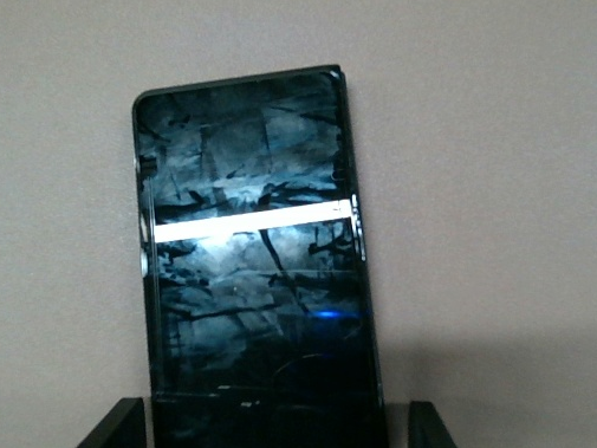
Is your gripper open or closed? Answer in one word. Open
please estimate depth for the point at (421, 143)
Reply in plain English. In this image, the depth of the point at (421, 143) is roughly 15.8 cm.
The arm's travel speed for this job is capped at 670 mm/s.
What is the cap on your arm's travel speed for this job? My arm's travel speed is capped at 670 mm/s.
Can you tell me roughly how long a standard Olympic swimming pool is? A standard Olympic swimming pool is 50 metres long.
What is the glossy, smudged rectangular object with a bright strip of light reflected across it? It looks like a black phone lying with its shiny side facing up.
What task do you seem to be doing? I seem to be lining up my gripper to pick up a phone from a flat surface.
